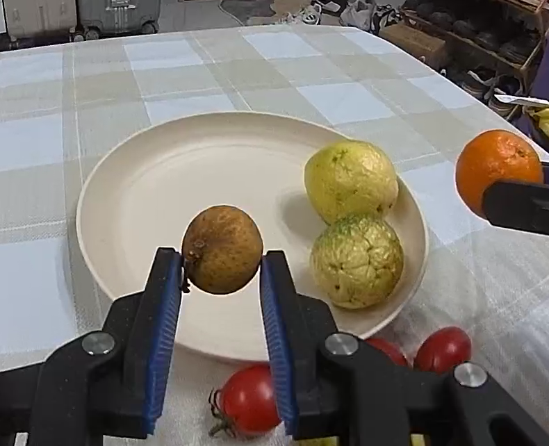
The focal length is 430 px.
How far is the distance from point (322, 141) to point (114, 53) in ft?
1.104

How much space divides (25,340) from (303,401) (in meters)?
0.211

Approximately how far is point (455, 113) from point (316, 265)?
1.208ft

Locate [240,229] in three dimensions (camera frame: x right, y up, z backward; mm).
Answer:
(-9, -2, -117)

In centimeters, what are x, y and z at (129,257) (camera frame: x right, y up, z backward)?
(-9.4, -2.4, -26.9)

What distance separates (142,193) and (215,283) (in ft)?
0.711

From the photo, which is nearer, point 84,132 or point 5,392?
point 5,392

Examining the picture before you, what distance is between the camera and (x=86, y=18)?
1.741 meters

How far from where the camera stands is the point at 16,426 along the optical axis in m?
0.063

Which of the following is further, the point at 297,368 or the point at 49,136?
the point at 49,136

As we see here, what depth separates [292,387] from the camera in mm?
75

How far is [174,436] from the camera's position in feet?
0.642

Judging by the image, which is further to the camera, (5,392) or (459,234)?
(459,234)

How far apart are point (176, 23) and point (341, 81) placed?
6.459ft

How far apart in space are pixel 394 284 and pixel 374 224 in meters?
0.037

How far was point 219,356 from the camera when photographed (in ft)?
0.655

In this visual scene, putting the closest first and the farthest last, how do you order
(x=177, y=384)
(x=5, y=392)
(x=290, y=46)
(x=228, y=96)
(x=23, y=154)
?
(x=5, y=392), (x=177, y=384), (x=23, y=154), (x=228, y=96), (x=290, y=46)

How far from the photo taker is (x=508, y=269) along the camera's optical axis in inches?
12.28

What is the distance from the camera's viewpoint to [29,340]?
0.704 ft

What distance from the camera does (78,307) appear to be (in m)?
0.240

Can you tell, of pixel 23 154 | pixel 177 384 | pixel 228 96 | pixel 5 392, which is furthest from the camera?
pixel 228 96

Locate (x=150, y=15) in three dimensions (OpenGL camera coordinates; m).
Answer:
(-0.610, 1.028, -1.888)

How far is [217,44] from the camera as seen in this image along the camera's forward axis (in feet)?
1.871
